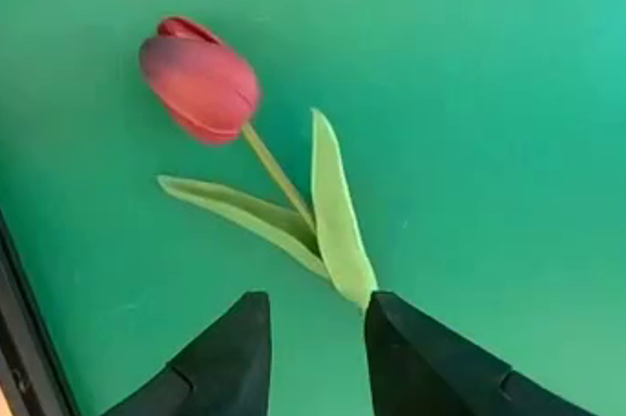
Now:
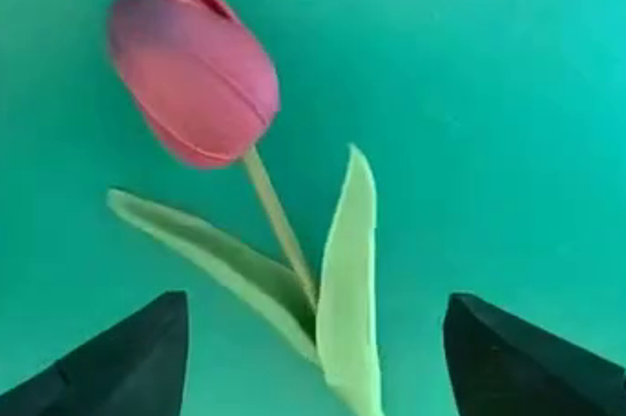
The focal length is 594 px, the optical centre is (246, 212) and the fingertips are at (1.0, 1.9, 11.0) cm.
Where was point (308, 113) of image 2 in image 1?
[281, 92]
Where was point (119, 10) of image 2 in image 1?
[144, 49]
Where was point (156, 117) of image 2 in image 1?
[181, 113]
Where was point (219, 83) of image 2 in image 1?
[218, 85]
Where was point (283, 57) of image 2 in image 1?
[259, 59]
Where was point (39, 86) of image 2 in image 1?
[100, 111]
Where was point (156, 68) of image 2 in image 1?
[175, 82]
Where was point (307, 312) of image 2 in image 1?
[311, 237]
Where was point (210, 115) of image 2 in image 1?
[217, 107]
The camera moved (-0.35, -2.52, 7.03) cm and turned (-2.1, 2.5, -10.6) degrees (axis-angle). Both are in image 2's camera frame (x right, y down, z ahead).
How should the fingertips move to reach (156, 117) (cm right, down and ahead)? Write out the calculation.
In image 1: (181, 113)
Lens distortion: small
Corrected for the turn = (181, 113) rotated by (2.1, -2.5, 10.6) degrees = (176, 77)
Disparity in y = 77 - 117 = -40 px
Pixels from centre = 77 - 212 = -135 px
Depth = (focal length · move down - pixels from centre · move ahead) / disparity = (594 · (-2.52) - (-135) · 7.03) / (-40) = (-1496.88 - (-949.05)) / (-40) = -547.83 / (-40) = 13.7 cm
Right of the camera = (x - centre x) · depth / focal length = (156 - 246) · 13.7 / 594 = -2.1 cm
Down from the camera = (y - centre y) · depth / focal length = (117 - 212) · 13.7 / 594 = -2.2 cm
Offset = (right, down, depth) - fingertips = (-2.1, -2.2, 13.7) - (1.0, 1.9, 11.0) = (-3.1, -4.1, 2.7) cm
Is that point where the fingertips would close? no
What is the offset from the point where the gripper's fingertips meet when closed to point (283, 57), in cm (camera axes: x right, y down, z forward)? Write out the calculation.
In image 1: (259, 59)
Lens distortion: small
Corrected for the turn = (259, 59) rotated by (2.1, -2.5, 10.6) degrees = (263, 39)
Disparity in x = 263 - 283 = -20 px
Pixels from centre = 263 - 246 = 17 px
Depth = (focal length · move right - pixels from centre · move ahead) / disparity = (594 · (-0.35) - 17 · 7.03) / (-20) = (-207.9 - 119.51) / (-20) = -327.41 / (-20) = 16.4 cm
Right of the camera = (x - centre x) · depth / focal length = (283 - 246) · 16.4 / 594 = 1.0 cm
Down from the camera = (y - centre y) · depth / focal length = (57 - 212) · 16.4 / 594 = -4.3 cm
Offset = (right, down, depth) - fingertips = (1.0, -4.3, 16.4) - (1.0, 1.9, 11.0) = (0.0, -6.2, 5.4) cm
Is that point where the fingertips would close? no
